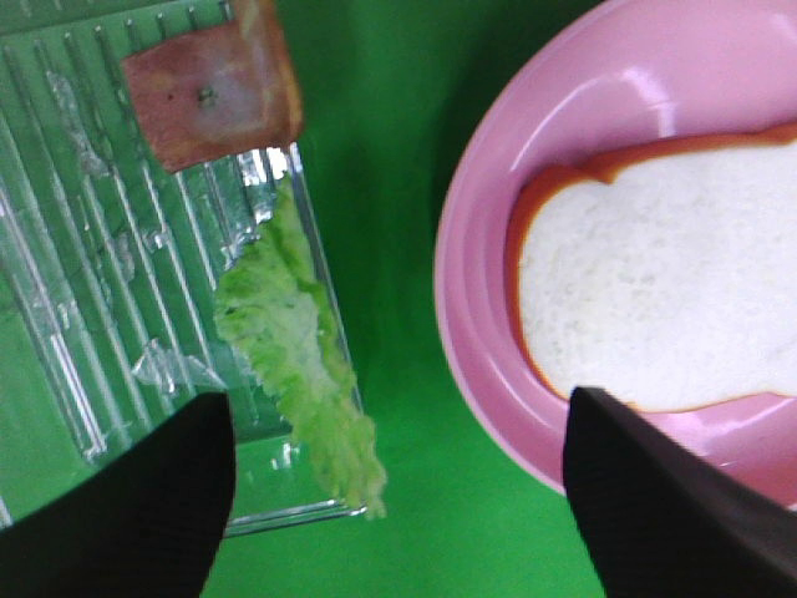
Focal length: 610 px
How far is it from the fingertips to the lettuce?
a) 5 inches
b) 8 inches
a)
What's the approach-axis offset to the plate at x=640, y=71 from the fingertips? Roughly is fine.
5 inches
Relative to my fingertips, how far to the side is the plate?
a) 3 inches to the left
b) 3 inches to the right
b)
